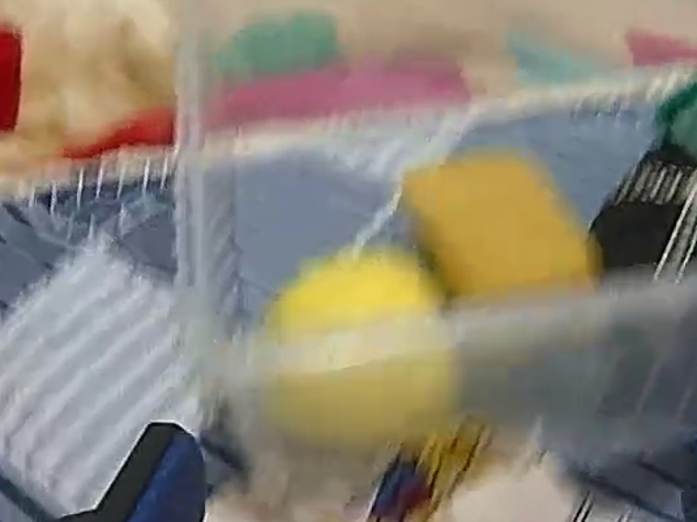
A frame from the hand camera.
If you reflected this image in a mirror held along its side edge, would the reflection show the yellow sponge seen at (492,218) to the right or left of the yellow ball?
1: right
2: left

2

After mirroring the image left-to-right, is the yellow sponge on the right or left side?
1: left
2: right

1

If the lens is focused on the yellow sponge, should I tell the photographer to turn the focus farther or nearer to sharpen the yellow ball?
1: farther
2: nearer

2

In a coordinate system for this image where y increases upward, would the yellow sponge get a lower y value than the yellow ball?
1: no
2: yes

1

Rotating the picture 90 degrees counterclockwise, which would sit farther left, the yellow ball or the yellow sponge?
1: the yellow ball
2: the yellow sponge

2

